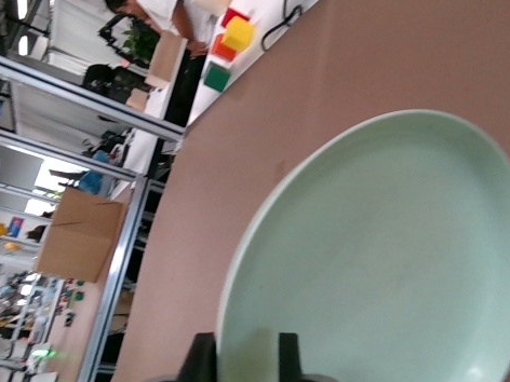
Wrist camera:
- remaining TCP advance to the green plate at (387, 253)? Answer in a sentence.
- In the gripper's forward direction, the gap from the tips to the green plate at (387, 253) measures 3.0 cm.
- in gripper frame, up/down to the green plate at (387, 253)? Answer in a sentence.
- The gripper's vertical error to the green plate at (387, 253), expressed in its own frame, is 3.5 cm up.
- What left-right shift would put the TCP in line with the green plate at (387, 253)? Answer in a sentence.
- The lateral offset of the green plate at (387, 253) from the gripper fingertips is 6.2 cm to the right.
